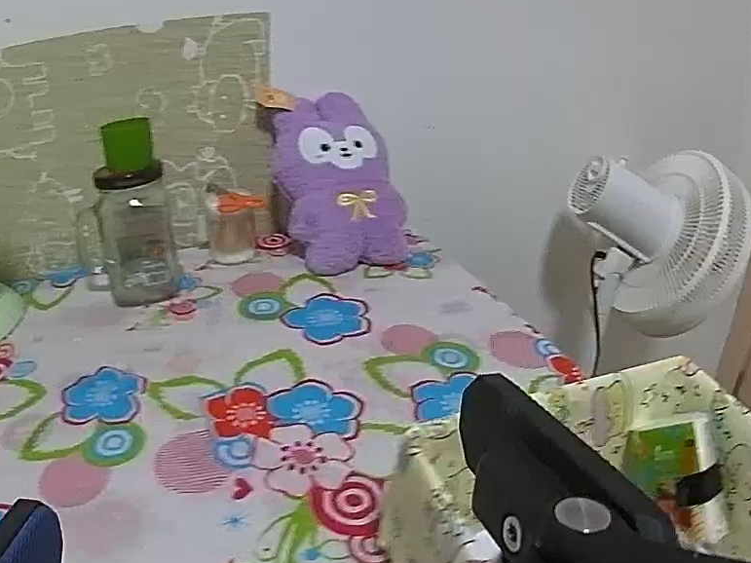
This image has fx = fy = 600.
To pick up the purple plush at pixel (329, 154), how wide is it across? 0.117 m
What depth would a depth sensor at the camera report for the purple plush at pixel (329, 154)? 0.649 m
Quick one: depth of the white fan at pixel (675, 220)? 0.721 m
